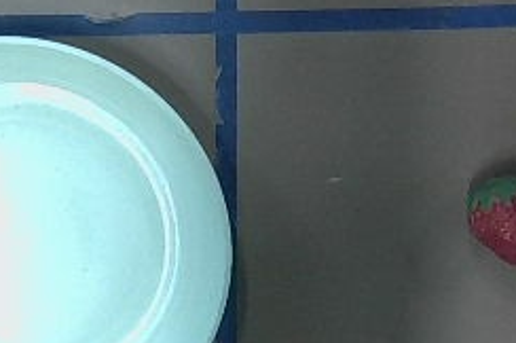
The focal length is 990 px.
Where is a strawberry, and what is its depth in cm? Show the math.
Pixel: (502, 206)
Edge pixels: (504, 176), (504, 259)
Span in the image = 259 - 176 = 83 px
True span ~ 3.7 cm
Distance from the camera = focal length * true span / span in the image = 990 * 3.7 / 83 = 44.1 cm
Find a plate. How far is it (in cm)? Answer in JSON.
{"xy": [13, 233], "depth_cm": 46.4}
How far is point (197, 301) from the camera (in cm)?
46.2
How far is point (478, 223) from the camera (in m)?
0.448
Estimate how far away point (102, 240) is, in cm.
46.4
